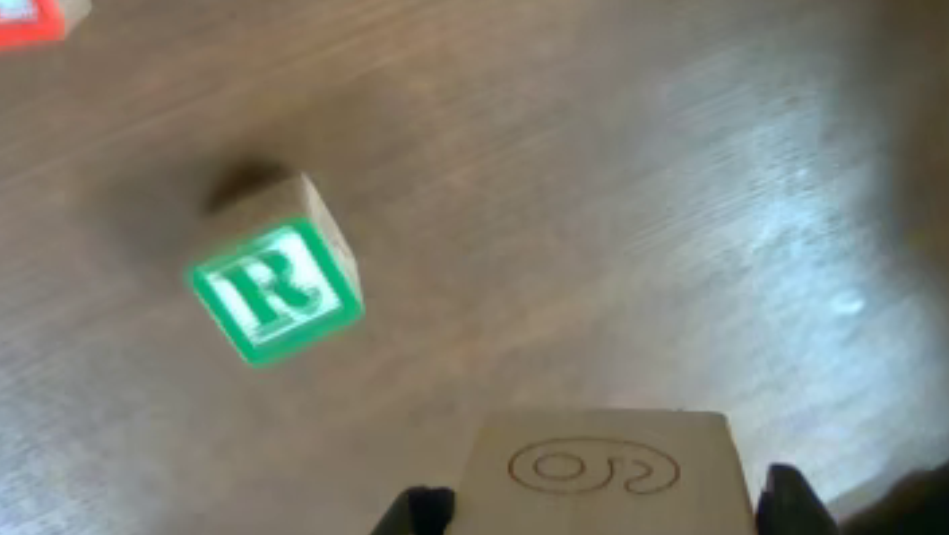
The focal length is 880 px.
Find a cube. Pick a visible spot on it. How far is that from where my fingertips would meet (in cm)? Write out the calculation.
Where the fingertips would meet: pixel (573, 533), depth ~ 9.5 cm
Cube: pixel (278, 272), depth ~ 19.7 cm
Ahead = object depth - fingertip depth = 19.7 - 9.5 = 10.2 cm
Right of the fingertips ~ -6.8 cm
Down from the fingertips ~ -2.3 cm
Total distance = sqrt(ahead**2 + right**2 + down**2) = sqrt(10.2**2 + (-6.8)**2 + (-2.3)**2) = 12.5 cm
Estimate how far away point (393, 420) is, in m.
0.259
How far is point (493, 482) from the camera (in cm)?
9.1
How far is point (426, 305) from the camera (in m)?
0.247
